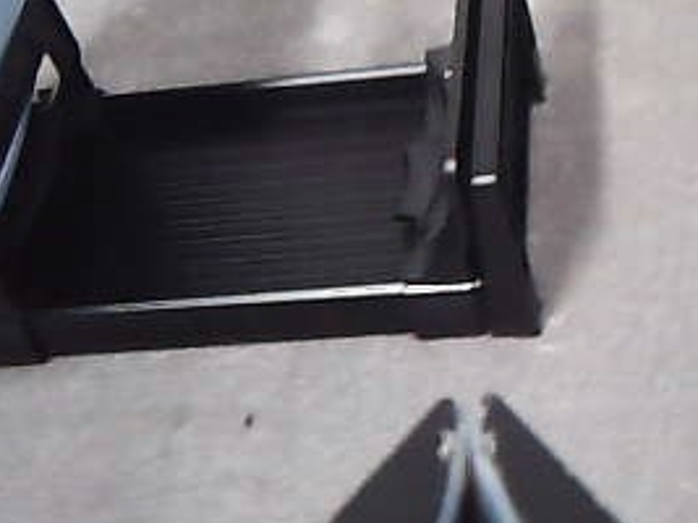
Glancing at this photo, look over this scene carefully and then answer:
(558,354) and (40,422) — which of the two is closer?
(558,354)

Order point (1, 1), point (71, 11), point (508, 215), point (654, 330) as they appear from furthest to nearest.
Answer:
point (71, 11), point (1, 1), point (654, 330), point (508, 215)

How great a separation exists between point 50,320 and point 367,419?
116 millimetres

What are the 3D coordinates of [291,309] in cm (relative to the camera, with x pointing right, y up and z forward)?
(-1.9, -1.6, 39.3)

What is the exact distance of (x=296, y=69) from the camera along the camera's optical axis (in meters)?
0.489

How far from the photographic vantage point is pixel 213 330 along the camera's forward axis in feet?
1.330

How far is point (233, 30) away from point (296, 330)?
171 millimetres

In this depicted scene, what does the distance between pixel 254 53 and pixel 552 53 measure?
129 millimetres

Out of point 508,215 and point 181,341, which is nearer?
point 508,215

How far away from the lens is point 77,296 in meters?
0.428

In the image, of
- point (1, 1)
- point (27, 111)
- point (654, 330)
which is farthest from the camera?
point (27, 111)

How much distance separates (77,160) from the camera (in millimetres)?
463

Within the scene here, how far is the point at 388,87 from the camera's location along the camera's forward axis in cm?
44.4

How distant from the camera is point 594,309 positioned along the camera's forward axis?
0.378m

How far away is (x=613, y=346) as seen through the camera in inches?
14.51

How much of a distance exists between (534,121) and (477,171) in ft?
0.386

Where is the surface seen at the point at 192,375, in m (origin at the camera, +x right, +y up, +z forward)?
(-0.052, -0.038, 0.407)

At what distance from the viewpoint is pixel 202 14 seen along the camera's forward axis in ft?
1.725

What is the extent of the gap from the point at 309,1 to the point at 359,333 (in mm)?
181

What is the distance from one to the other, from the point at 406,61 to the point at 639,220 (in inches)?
5.04

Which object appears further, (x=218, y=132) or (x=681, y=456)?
(x=218, y=132)

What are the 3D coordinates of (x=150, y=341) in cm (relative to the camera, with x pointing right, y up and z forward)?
(-6.7, -2.7, 41.5)

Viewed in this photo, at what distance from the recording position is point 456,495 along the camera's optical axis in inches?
4.27
